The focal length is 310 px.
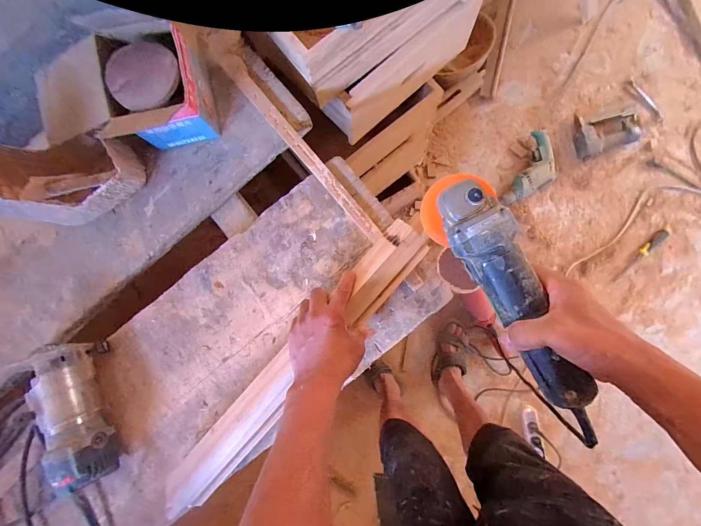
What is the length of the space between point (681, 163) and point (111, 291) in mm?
1765

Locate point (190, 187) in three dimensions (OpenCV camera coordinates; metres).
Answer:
(-0.273, -0.129, 0.532)

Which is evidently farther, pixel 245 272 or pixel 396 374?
pixel 396 374

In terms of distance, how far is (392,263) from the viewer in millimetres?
429

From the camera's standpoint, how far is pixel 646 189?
1130 mm

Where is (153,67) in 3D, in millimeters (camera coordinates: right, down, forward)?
(-265, -264, 419)

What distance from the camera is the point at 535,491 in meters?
0.510

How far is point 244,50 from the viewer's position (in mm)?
512

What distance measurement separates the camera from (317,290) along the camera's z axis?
0.442m

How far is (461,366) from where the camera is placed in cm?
108.0

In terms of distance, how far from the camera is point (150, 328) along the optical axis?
52.4 centimetres

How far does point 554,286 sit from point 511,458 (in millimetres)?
479

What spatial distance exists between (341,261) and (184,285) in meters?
0.269

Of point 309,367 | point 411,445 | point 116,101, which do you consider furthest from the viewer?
point 411,445

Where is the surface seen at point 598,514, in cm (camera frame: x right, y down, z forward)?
(36.2, 36.7, 45.4)

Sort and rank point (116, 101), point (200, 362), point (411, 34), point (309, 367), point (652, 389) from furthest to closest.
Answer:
point (411, 34), point (200, 362), point (116, 101), point (309, 367), point (652, 389)

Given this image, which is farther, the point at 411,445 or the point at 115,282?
the point at 411,445

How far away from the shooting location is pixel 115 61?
16.29 inches

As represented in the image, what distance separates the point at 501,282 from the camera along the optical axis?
326mm

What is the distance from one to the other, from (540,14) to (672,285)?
3.569 feet

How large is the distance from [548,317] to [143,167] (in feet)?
2.026

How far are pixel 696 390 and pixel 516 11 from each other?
1.366 metres
